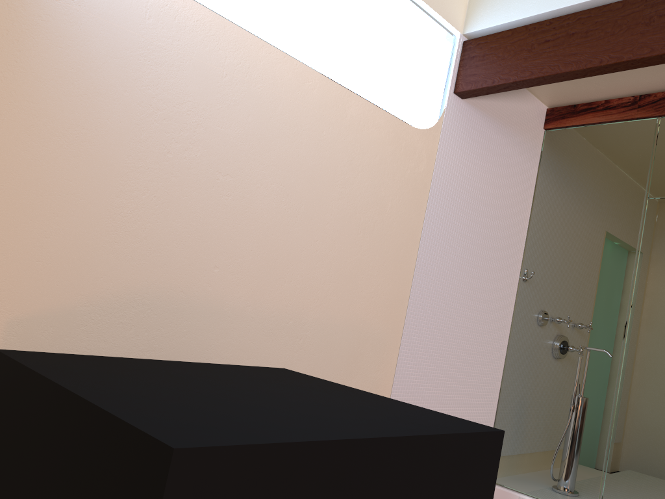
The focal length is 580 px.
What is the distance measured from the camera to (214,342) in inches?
82.0

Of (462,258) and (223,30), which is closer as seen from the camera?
(223,30)

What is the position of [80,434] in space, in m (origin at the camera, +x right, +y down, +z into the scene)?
(-0.40, 0.26, 0.92)

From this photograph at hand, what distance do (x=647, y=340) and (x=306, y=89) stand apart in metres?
2.21

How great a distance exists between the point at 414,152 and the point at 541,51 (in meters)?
0.75

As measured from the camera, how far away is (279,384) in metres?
1.49

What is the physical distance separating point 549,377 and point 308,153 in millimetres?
2042

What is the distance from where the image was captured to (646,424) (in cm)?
299

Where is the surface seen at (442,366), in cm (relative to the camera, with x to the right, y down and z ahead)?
(60, 51, 312)

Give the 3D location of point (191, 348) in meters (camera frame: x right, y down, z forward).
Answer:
(-0.49, 0.27, 2.02)

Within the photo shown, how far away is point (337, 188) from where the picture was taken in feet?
8.06

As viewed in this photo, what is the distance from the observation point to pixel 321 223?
7.89 feet

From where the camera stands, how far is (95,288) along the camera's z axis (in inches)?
69.4

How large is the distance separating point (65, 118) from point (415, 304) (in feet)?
5.94

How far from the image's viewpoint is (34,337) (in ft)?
5.42

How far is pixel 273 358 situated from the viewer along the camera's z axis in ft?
7.49

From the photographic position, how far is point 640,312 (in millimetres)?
3098

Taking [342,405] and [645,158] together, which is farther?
[645,158]

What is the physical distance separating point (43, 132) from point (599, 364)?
9.61 feet

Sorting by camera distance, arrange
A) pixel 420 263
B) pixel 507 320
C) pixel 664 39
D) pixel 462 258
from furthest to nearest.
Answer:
pixel 507 320
pixel 462 258
pixel 420 263
pixel 664 39

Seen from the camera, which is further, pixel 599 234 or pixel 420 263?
pixel 599 234

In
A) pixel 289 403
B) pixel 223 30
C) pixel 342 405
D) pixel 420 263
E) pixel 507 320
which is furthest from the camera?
pixel 507 320

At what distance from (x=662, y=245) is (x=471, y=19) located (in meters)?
1.58
